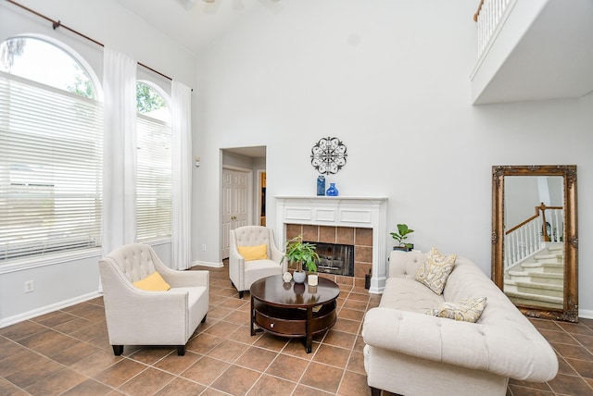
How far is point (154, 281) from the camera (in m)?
2.67
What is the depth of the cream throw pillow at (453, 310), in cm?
179.5
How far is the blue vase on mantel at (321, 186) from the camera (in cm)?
450.8
